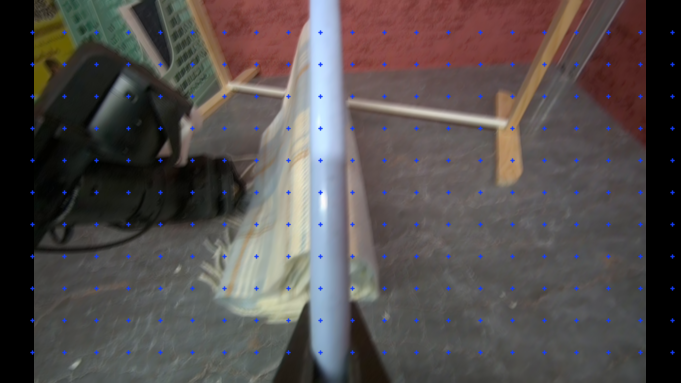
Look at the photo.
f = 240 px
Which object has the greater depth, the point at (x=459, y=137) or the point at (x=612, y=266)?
point at (x=459, y=137)
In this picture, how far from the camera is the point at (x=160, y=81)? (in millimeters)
178
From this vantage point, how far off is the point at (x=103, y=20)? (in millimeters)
476
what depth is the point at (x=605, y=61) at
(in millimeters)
499
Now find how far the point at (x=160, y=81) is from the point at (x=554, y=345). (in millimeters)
402
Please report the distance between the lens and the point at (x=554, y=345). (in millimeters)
237
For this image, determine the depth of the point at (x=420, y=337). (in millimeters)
246
